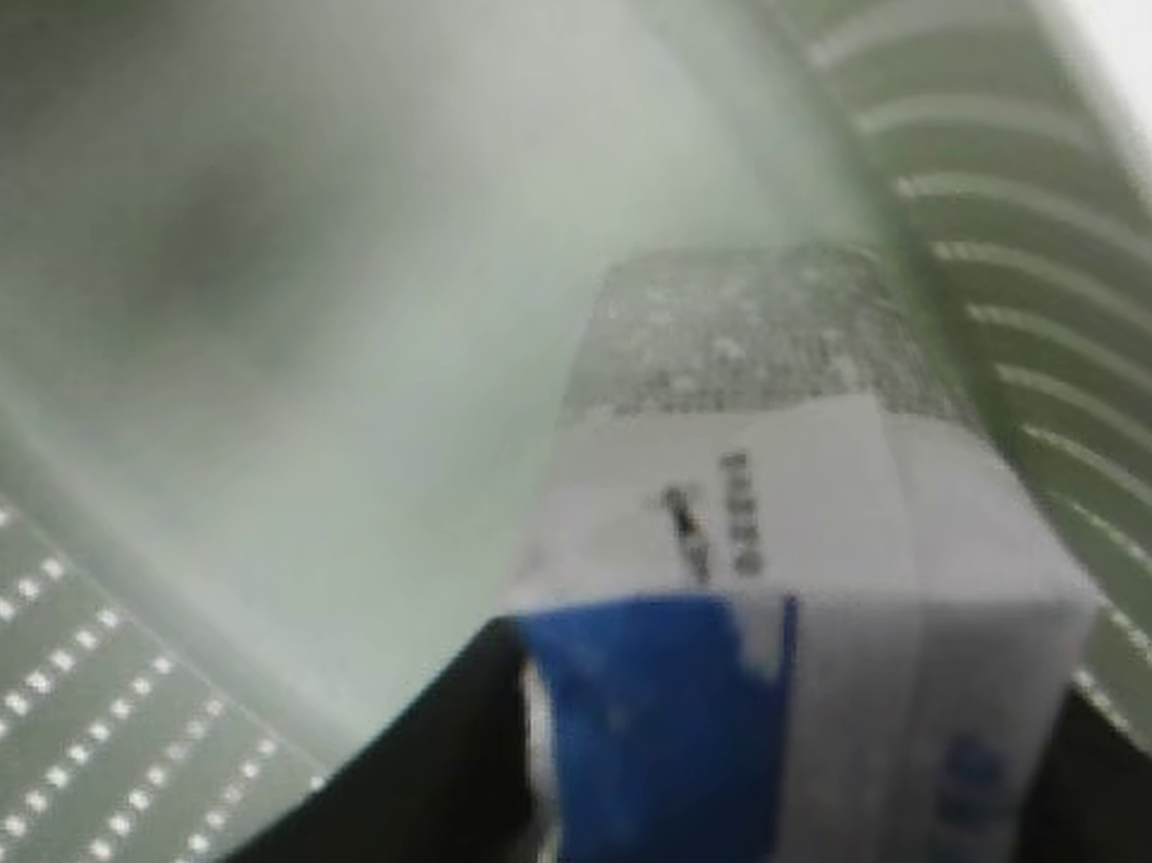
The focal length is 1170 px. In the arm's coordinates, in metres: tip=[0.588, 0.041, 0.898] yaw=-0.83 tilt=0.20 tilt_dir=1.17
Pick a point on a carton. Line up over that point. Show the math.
Carton: at (770, 653)
Spot straight below the gripper: (739, 711)
Offset right in the image ≈ 0.005 m
Offset up in the image ≈ 0.021 m
Image right, in the arm's axes = (cos(yaw), sin(yaw)) = (cos(-0.83), sin(-0.83)) = (0.675, -0.738)
Image up, in the arm's axes = (-sin(yaw), cos(yaw)) = (0.738, 0.675)
Move = offset right × image right + offset up × image up = 0.005 × (0.675, -0.738) + 0.021 × (0.738, 0.675) = (0.019, 0.010) m
Target = tip + move = (0.588, 0.041) + (0.019, 0.010) = (0.607, 0.051) m
Length of the move = √(0.019² + 0.010²) = 0.021 m
Already lined up (within 0.02 m)? 0.021 ≥ 0.02, so no
